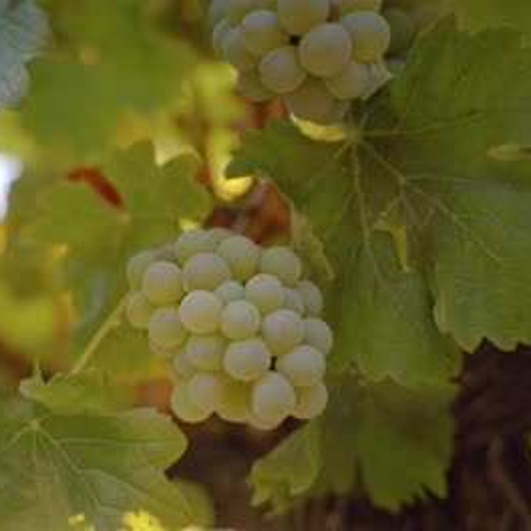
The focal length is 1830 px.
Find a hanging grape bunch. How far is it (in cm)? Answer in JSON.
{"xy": [232, 328], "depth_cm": 60.5}
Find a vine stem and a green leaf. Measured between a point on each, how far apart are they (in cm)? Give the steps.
Vine stem: pixel (99, 336), depth ≈ 68.9 cm
Green leaf: pixel (441, 208), depth ≈ 65.0 cm
Offset in the image plane ≈ 13.1 cm
Depth offset = 68.9 - 65.0 = 3.9 cm
Distance = sqrt(offset in the image plane^2 + depth offset^2) = sqrt(13.1^2 + 3.9^2) = 13.7 cm
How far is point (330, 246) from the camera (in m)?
0.651
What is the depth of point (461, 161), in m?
0.649
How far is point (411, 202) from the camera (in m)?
0.659
